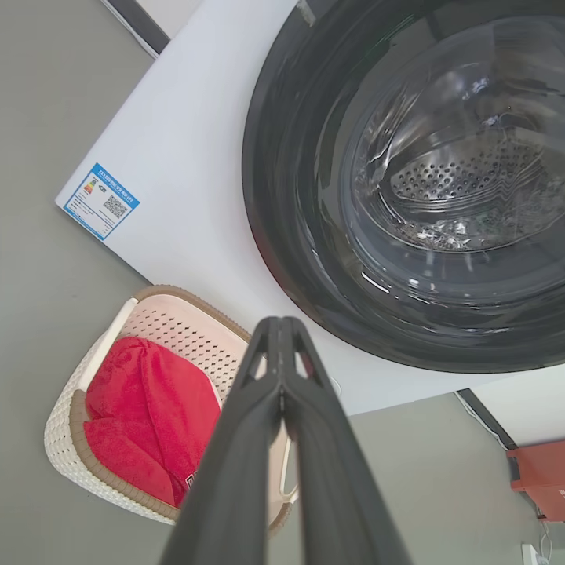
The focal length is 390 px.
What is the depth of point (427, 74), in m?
0.35
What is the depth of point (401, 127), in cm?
39.2
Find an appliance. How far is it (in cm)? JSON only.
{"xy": [167, 151], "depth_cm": 45.5}
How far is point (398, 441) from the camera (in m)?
0.96
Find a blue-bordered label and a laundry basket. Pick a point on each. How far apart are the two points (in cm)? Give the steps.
Blue-bordered label: at (101, 202), depth ~ 53.5 cm
Laundry basket: at (167, 316), depth ~ 50.3 cm
Difference in the image plane ~ 18.5 cm
Depth difference = 53.5 - 50.3 = 3.2 cm
Distance = sqrt(difference in the image plane**2 + depth difference**2) = sqrt(18.5**2 + 3.2**2) = 18.8 cm
